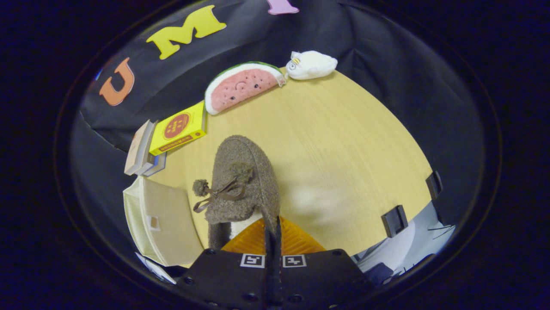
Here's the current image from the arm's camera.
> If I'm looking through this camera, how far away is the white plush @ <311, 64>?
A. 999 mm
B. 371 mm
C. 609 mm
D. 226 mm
B. 371 mm
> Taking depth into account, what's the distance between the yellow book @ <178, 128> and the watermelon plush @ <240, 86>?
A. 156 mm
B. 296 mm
B. 296 mm
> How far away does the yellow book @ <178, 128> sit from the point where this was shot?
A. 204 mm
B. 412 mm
B. 412 mm
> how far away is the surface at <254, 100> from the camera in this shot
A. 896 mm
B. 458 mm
B. 458 mm
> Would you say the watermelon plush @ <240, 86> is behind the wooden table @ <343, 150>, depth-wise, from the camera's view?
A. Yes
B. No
A. Yes
